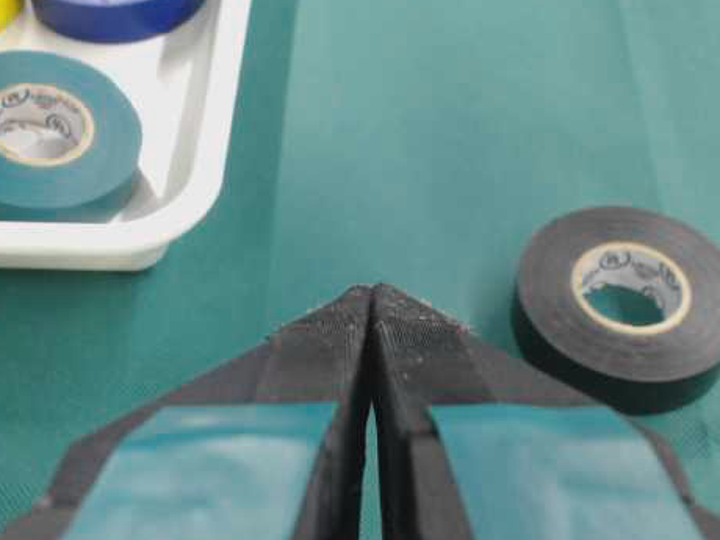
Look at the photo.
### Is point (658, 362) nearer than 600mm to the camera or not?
yes

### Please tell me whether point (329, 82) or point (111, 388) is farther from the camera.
point (329, 82)

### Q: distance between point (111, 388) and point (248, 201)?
93mm

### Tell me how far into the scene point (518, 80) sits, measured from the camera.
422mm

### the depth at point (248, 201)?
373mm

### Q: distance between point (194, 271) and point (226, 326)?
28mm

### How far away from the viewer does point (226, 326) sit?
333mm

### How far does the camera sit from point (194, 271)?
349mm

